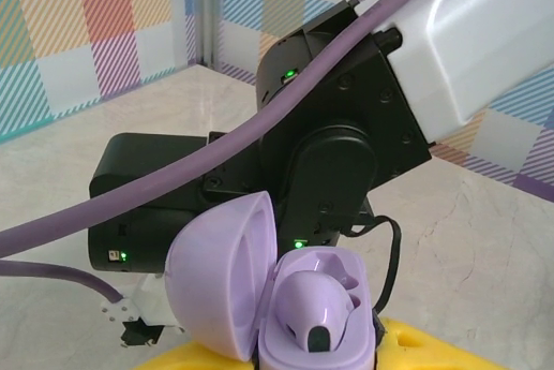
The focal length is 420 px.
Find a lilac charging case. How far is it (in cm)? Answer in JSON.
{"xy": [224, 277], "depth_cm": 6.5}
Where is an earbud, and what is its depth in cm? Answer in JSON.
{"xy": [314, 304], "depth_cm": 6.9}
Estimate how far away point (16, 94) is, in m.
0.57
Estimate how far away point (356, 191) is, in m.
0.17
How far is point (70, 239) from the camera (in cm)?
43.6
